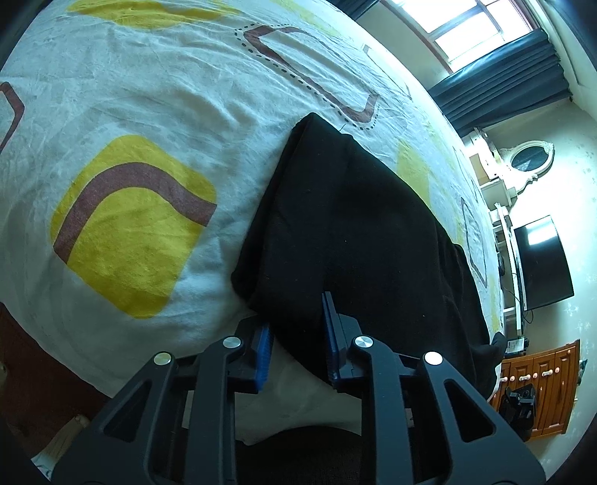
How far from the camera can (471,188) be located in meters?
0.726

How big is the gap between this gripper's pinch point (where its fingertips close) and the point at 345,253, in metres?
0.042

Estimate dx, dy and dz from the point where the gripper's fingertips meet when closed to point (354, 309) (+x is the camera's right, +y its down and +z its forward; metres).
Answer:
(0.035, 0.008, 0.006)

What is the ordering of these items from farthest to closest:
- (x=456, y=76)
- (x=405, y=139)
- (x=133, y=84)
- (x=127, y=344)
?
1. (x=456, y=76)
2. (x=405, y=139)
3. (x=133, y=84)
4. (x=127, y=344)

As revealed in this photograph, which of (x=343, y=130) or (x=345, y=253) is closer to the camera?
(x=345, y=253)

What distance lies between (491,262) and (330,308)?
86.9cm

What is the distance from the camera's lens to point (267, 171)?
0.456ft

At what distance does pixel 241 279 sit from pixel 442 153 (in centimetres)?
68.7

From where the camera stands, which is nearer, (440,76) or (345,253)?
(345,253)

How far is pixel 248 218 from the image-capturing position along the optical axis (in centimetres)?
12.3

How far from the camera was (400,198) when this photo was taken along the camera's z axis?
0.189 metres

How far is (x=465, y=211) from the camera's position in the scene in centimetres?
49.9

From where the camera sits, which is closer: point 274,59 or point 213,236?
point 213,236

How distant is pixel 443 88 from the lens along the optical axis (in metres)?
1.995

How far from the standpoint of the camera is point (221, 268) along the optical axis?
10.6 centimetres

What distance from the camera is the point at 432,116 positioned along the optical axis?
0.737 m

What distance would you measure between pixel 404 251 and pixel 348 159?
0.088 m

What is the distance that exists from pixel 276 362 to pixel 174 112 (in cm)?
16.1

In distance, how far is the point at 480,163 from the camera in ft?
6.266

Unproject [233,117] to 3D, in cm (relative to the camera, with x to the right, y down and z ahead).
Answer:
(-4.5, -8.6, 13.8)

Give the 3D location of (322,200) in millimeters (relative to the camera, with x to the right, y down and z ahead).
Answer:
(15, -25, 139)

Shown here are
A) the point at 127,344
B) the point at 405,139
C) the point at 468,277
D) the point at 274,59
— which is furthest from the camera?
the point at 405,139

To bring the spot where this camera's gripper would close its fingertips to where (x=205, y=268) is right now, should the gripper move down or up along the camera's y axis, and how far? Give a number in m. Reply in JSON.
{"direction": "up", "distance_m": 0.022}

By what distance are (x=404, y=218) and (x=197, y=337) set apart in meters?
0.182

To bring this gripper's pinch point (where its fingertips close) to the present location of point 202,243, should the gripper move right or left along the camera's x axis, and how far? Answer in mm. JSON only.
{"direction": "left", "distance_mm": 46}

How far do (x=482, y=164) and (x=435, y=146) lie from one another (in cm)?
224.8

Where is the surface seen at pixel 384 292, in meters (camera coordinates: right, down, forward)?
(0.062, 0.037, 0.155)
